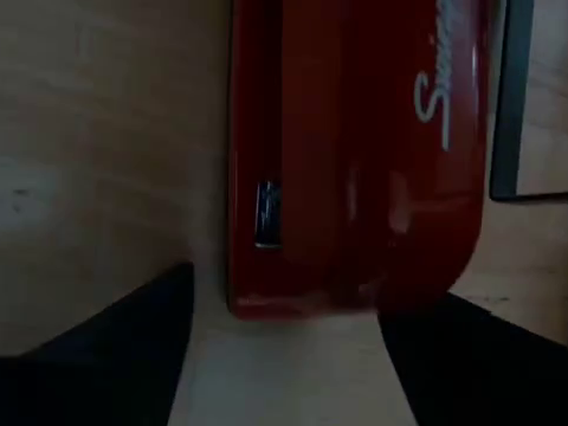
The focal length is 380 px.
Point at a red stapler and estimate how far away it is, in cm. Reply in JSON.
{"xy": [359, 105], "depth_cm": 6.9}
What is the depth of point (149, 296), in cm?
8.2
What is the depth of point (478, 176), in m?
0.069
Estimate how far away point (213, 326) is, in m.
0.110
